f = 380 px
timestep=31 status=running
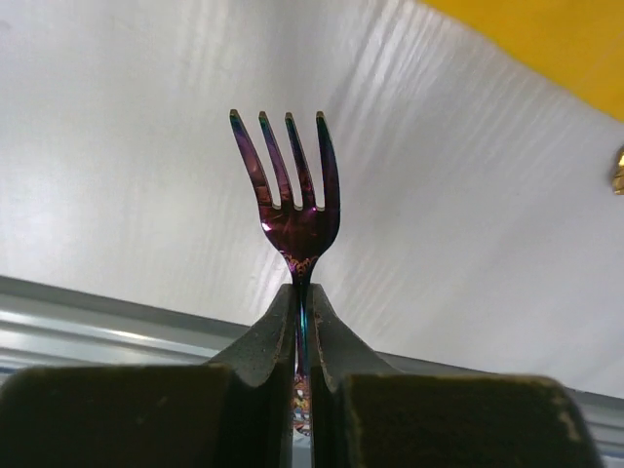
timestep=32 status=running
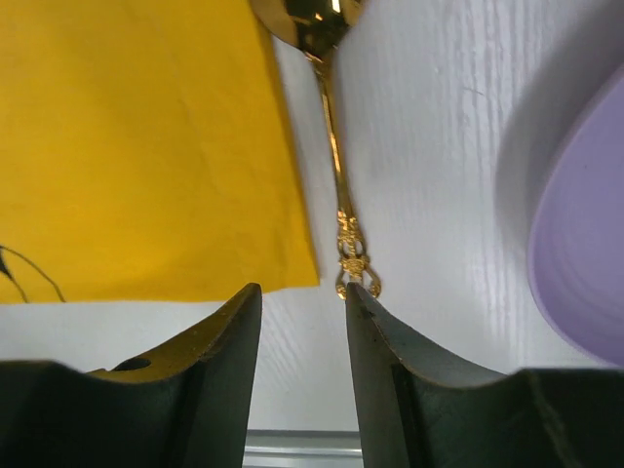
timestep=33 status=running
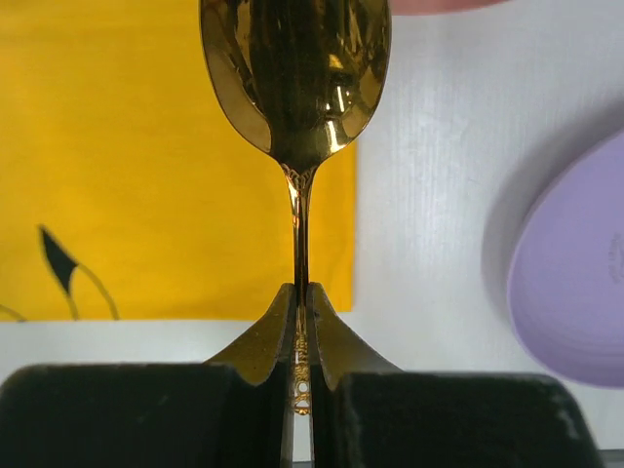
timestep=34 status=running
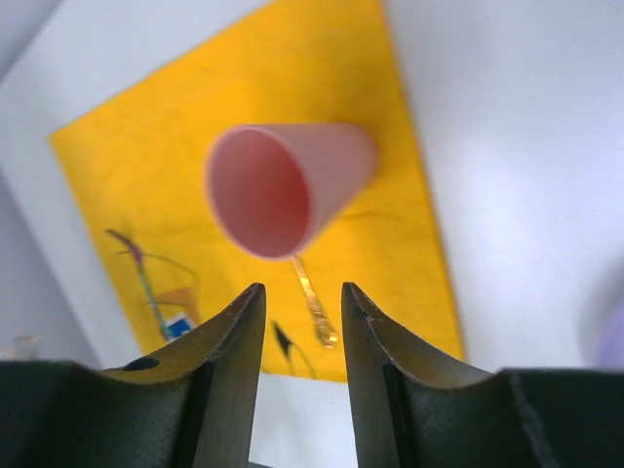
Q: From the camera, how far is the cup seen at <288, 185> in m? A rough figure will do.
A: 0.30 metres
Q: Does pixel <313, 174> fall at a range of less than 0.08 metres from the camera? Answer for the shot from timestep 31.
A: nope
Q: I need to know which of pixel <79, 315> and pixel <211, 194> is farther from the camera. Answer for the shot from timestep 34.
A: pixel <79, 315>
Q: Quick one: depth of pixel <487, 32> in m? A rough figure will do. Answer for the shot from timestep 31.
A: 0.12 metres
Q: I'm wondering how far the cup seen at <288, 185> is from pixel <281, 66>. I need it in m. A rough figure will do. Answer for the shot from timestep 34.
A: 0.12 metres
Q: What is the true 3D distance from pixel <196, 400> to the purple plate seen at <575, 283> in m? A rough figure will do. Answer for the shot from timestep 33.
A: 0.31 metres
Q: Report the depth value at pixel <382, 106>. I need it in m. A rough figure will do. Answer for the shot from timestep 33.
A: 0.22 metres
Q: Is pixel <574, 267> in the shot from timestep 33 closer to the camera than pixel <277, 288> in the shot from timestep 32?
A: nope
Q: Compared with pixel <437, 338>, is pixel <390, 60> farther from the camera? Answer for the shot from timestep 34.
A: nope
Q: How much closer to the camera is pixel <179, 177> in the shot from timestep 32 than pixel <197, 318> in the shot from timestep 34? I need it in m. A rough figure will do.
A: 0.36 metres
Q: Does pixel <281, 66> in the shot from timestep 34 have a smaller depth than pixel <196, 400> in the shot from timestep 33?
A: nope
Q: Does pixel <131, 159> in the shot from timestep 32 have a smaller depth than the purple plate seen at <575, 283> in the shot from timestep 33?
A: yep
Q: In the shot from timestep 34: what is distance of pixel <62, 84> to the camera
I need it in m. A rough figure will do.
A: 0.52 metres
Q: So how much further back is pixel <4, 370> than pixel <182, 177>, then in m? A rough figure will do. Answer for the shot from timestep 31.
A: 0.10 metres
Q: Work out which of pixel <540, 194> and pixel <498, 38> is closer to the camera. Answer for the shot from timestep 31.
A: pixel <498, 38>
